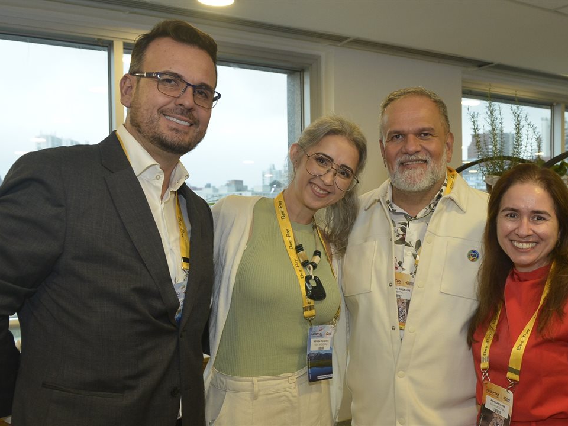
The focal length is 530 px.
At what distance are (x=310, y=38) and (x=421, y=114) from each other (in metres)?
2.05

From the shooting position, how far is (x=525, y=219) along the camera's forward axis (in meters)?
1.74

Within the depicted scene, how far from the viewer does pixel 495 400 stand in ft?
5.77

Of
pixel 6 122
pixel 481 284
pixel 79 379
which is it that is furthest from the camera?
pixel 6 122

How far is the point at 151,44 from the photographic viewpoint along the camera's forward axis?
167 centimetres

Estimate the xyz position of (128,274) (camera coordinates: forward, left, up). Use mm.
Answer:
(1457, 423, -169)

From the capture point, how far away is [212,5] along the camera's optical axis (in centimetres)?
325

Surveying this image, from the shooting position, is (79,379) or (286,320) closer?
(79,379)

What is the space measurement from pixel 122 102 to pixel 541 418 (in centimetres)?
168

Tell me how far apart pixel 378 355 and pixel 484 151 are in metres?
2.59

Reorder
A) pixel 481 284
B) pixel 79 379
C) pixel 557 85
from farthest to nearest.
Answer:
1. pixel 557 85
2. pixel 481 284
3. pixel 79 379

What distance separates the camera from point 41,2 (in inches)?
130

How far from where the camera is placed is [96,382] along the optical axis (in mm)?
1436

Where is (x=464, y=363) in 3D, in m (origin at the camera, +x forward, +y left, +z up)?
(2.00, -0.70, -0.58)

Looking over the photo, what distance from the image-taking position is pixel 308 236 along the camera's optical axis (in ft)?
7.30

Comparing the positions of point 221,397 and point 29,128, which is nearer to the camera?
point 221,397

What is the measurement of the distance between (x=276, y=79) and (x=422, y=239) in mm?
2722

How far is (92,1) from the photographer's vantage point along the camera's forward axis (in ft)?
10.9

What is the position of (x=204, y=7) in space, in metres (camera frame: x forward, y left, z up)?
(3.31, 0.49, 1.28)

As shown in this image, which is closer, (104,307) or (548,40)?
(104,307)

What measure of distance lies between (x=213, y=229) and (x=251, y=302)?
34 cm

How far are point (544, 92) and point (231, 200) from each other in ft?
15.5

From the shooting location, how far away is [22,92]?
11.9 ft
